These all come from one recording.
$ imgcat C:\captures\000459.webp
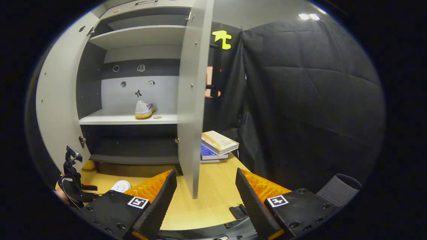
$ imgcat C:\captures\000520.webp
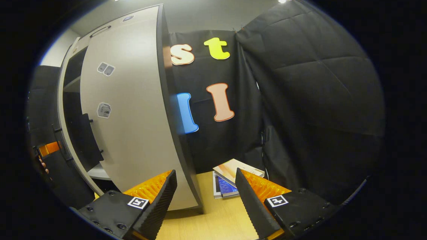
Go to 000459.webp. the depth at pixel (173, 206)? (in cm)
Depth: 31.5 centimeters.
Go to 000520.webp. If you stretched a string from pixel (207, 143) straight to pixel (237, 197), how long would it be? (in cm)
Estimated: 49.2 centimeters.
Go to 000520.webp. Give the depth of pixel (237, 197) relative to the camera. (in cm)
About 51.3 centimeters from the camera.
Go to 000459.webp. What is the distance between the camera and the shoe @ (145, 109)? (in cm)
It's roughly 36.4 centimeters from the lens.
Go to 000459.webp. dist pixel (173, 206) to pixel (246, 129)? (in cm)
That's roughly 92.7 centimeters.
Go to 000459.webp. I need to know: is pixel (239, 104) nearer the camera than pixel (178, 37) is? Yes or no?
no
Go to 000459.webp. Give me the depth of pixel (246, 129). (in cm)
That's 108.3 centimeters.
